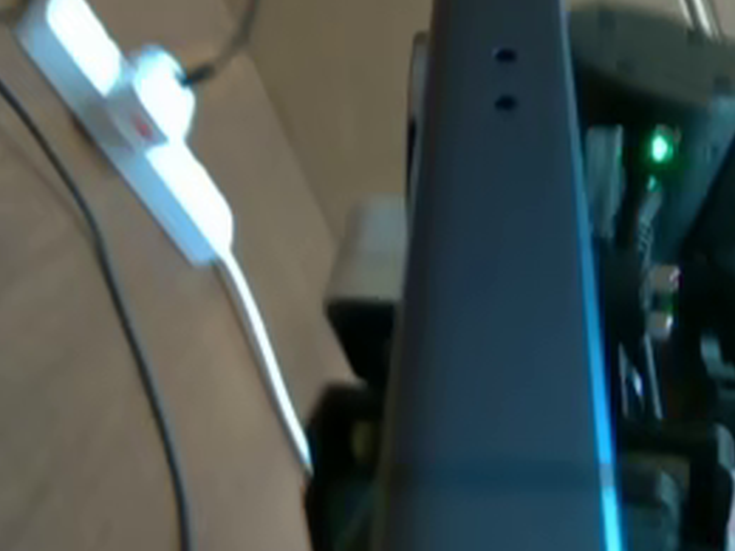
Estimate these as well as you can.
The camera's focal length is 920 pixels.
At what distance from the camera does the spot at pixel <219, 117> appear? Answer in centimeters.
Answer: 81.0
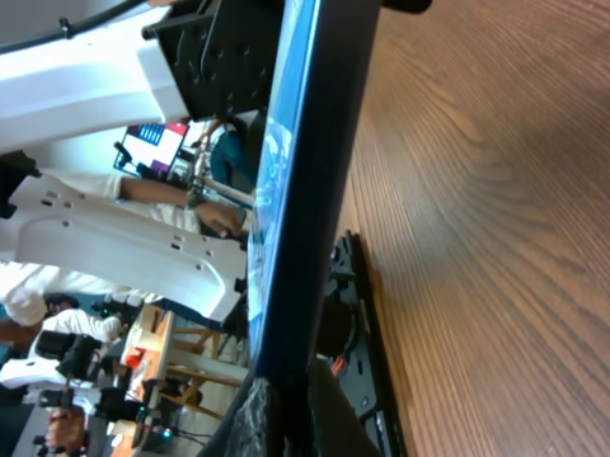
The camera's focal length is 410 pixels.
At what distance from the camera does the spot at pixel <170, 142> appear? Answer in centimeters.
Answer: 249.1
